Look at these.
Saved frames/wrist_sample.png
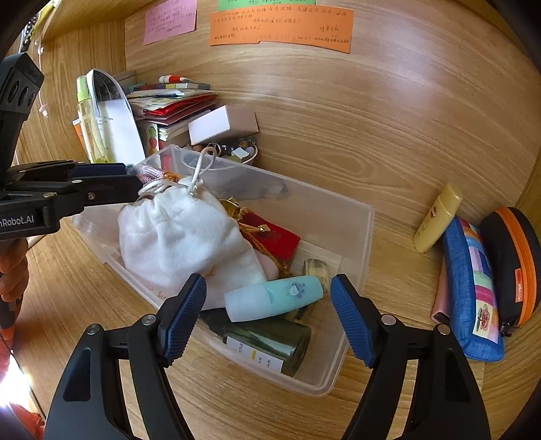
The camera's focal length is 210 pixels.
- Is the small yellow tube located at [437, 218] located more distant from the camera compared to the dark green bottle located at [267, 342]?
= Yes.
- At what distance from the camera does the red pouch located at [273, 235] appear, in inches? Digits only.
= 8.4
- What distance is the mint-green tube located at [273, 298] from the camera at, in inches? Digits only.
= 5.3
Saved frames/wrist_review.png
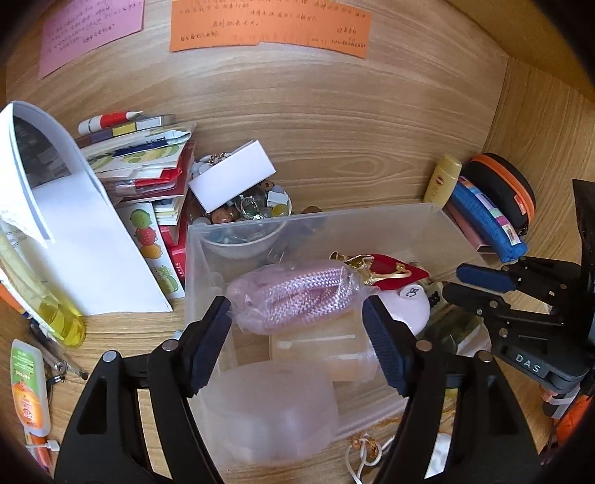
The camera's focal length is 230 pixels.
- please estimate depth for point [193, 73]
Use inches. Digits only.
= 6.3
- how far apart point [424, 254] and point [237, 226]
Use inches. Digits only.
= 8.8
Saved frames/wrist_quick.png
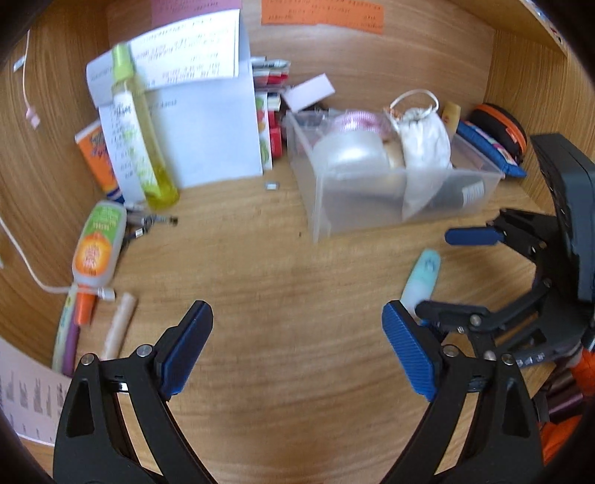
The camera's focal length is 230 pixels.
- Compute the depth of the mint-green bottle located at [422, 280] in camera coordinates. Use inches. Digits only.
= 6.9
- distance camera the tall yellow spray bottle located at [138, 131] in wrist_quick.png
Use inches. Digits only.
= 7.0
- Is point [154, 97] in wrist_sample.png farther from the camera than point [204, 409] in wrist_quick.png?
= Yes.
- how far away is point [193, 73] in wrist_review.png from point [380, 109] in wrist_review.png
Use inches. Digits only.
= 8.8
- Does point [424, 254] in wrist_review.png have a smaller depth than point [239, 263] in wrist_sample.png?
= No.
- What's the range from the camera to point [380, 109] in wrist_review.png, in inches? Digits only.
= 9.6
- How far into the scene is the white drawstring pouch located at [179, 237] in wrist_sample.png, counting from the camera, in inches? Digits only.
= 4.2
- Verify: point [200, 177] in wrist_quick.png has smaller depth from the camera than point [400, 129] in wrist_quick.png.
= No.
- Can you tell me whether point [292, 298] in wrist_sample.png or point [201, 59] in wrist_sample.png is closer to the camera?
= point [292, 298] in wrist_sample.png
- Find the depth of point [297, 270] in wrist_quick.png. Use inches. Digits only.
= 7.8
